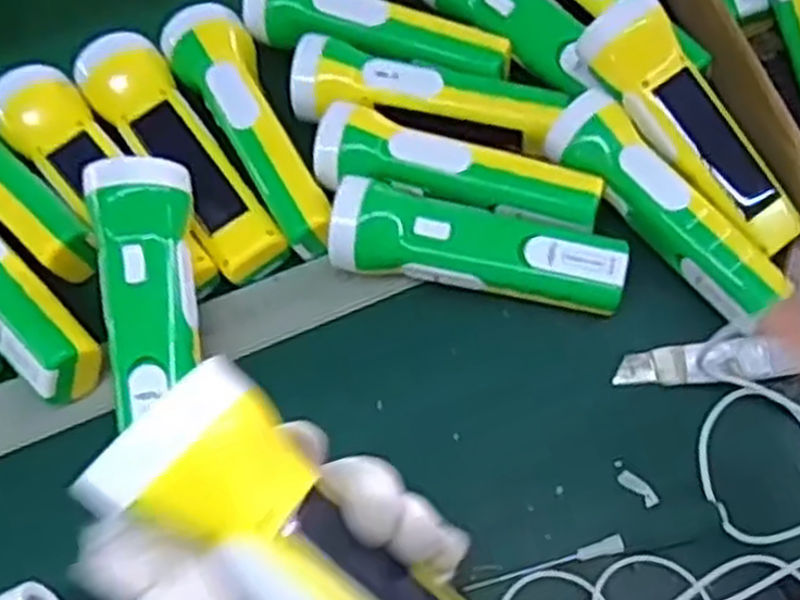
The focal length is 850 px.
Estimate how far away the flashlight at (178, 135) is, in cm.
50.5
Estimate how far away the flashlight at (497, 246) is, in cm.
48.1
